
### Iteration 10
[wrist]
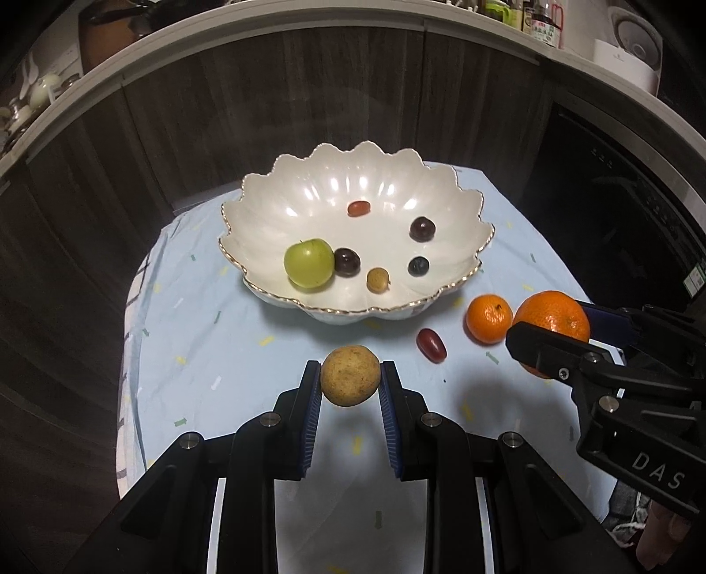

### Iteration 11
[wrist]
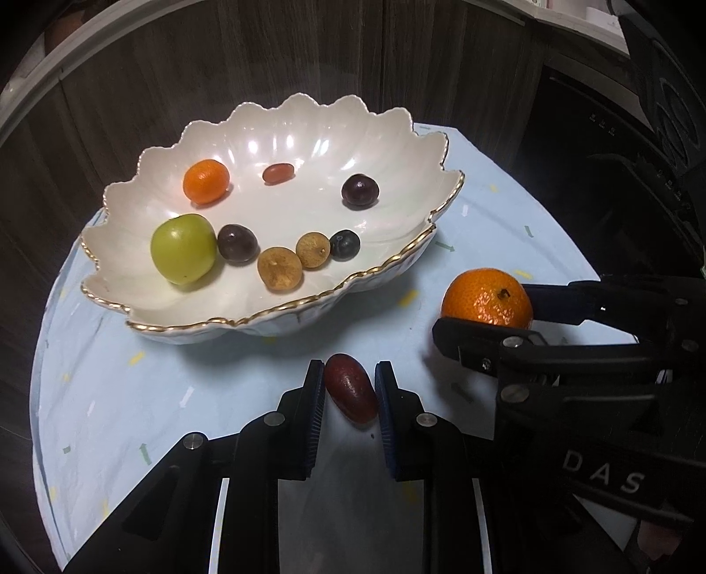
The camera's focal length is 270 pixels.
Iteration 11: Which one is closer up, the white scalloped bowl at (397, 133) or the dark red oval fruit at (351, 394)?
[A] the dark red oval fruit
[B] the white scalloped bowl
A
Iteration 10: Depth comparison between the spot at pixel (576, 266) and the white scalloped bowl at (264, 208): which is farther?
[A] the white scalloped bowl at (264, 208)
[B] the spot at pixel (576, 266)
B
